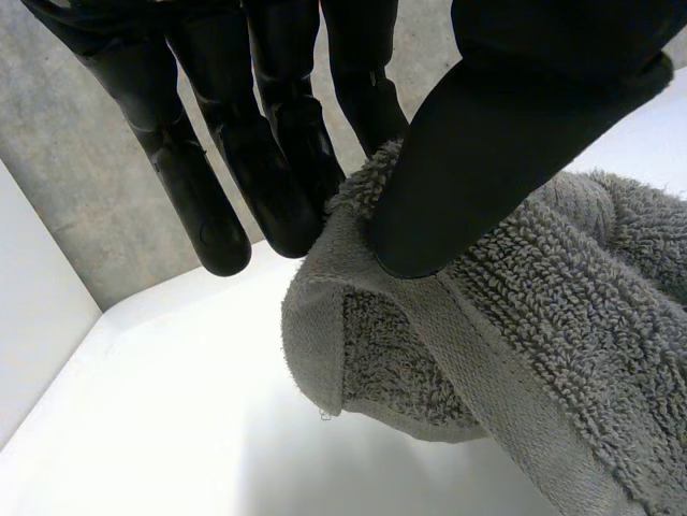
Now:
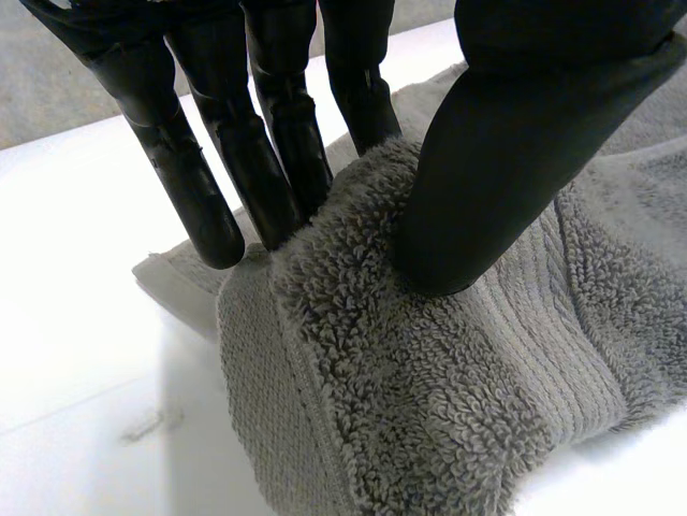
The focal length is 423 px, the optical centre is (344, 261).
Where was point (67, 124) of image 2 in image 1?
[195, 263]
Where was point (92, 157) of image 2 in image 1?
[217, 294]
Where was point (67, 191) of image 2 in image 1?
[198, 330]
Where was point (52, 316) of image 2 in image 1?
[191, 465]
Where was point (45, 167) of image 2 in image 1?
[179, 305]
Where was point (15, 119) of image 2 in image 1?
[157, 264]
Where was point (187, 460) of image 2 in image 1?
out of view
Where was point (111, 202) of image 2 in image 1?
[236, 341]
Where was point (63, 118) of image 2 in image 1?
[193, 259]
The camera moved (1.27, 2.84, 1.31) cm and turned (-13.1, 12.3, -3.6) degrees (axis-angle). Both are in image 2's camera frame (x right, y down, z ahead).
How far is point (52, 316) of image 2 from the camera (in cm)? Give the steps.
Same point in image 1: (191, 465)
Lens distortion: small
Without the rotation = (191, 465) rotated by (13.1, -12.3, 3.6) degrees = (85, 358)
Parallax in y = 358 − 316 = 42 px
Pixels from centre = 358 − 261 = 97 px
Depth = (focal length × move down − pixels from centre × move ahead) ÷ parallax = (423 × 2.84 − 97 × 1.31) ÷ 42 = (1201.32 − 127.07) ÷ 42 = 1074.25 ÷ 42 = 25.6 cm
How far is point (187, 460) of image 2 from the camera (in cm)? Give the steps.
Same point in image 1: out of view, so can't triangulate
Depth by eye ≈ 16.6 cm
